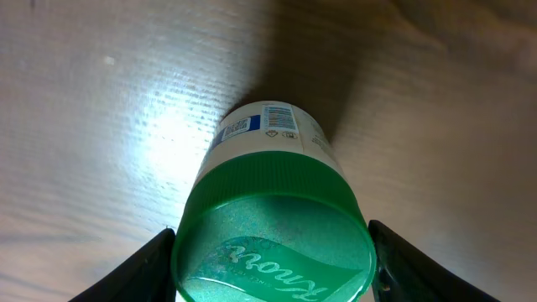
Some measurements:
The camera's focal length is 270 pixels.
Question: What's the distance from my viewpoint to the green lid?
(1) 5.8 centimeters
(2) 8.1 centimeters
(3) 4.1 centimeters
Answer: (2)

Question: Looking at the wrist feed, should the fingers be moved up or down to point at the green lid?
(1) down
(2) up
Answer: (2)

